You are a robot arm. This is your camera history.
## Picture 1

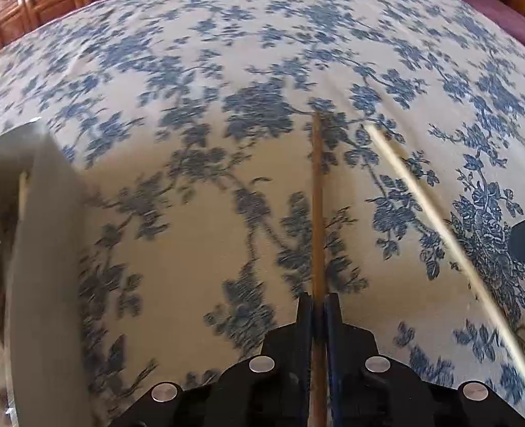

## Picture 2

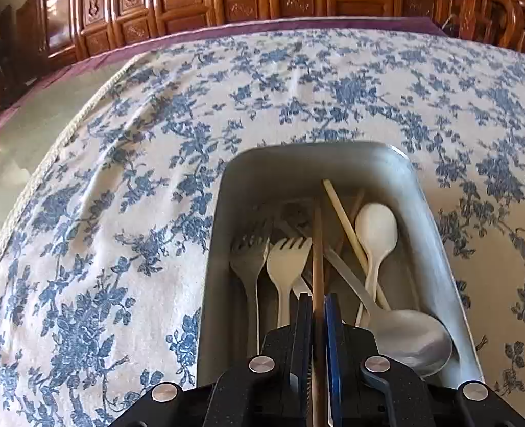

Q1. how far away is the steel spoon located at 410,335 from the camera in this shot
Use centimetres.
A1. around 13.3 cm

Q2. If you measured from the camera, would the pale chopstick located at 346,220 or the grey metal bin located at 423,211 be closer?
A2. the grey metal bin

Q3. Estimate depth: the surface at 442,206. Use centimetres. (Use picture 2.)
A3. around 22.3 cm

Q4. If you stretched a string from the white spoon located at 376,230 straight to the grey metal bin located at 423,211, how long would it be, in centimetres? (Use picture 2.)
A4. around 4.1 cm

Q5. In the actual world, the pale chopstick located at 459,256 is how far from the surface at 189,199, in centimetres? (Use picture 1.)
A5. around 14.9 cm

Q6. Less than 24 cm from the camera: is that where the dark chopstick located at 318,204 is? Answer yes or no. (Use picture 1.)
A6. yes

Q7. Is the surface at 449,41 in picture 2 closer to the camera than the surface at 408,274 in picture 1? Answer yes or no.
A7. no

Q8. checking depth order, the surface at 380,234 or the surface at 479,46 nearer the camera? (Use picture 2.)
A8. the surface at 380,234

